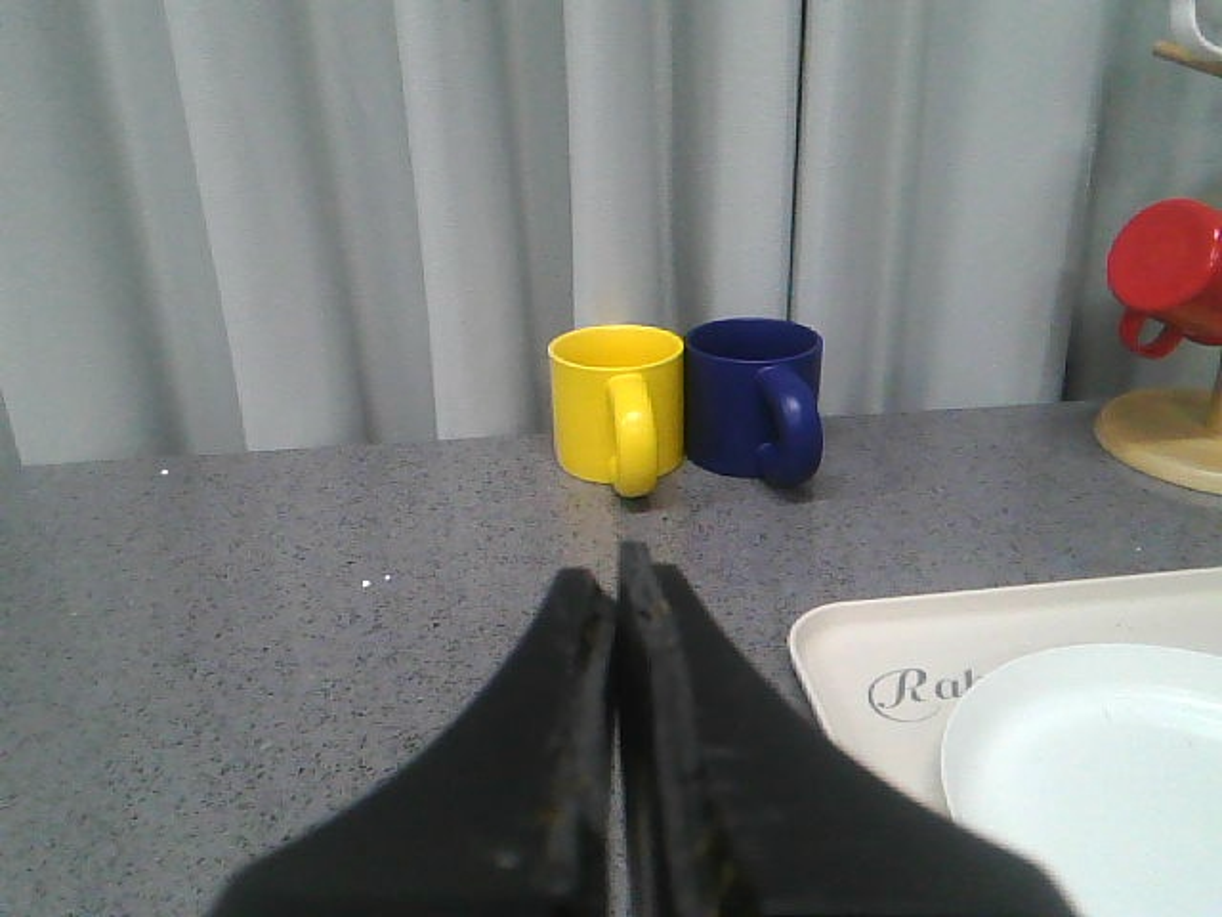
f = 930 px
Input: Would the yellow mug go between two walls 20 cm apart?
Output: yes
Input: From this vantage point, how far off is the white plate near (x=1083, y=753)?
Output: ~37.2 cm
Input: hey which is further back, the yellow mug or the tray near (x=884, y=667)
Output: the yellow mug
